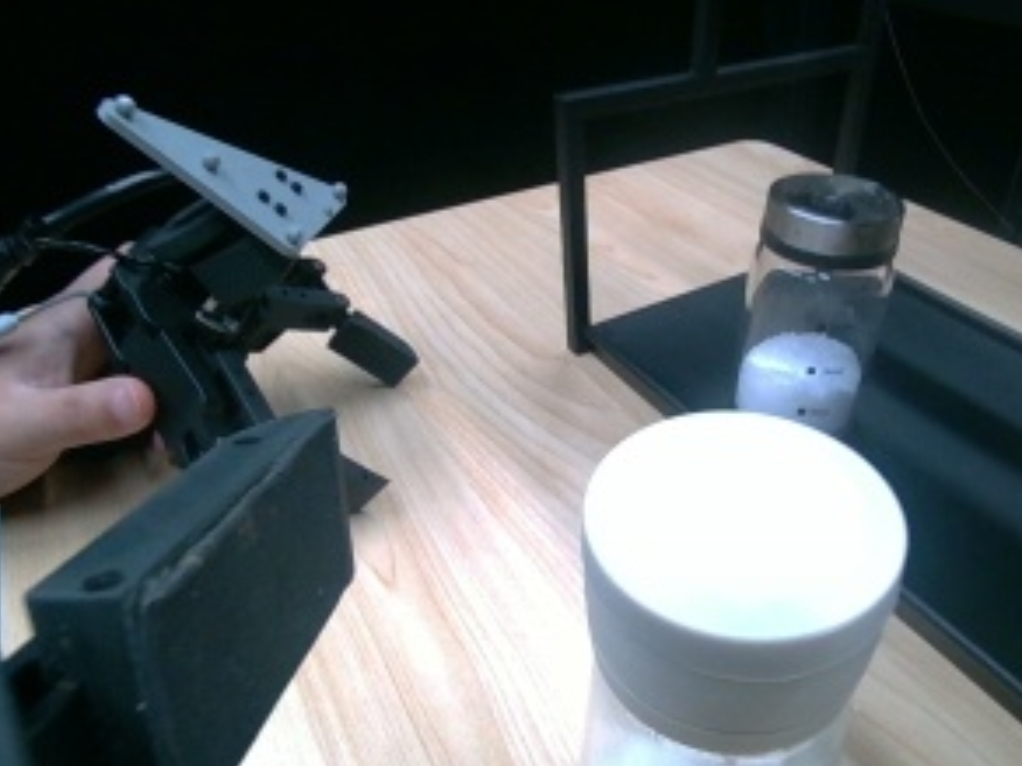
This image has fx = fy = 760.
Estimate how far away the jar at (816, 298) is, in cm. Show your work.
Physical span ≈ 5.3 cm
Opposite edges: (747, 282), (883, 314)
Span in the image = √((883 − 747)² + (314 − 282)²) = 140 px
Depth = focal length × physical span / span in the image = 760 × 5.3 / 140 = 28.8 cm
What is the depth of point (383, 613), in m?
0.260
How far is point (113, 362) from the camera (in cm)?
26.7
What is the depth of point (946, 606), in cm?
25.5
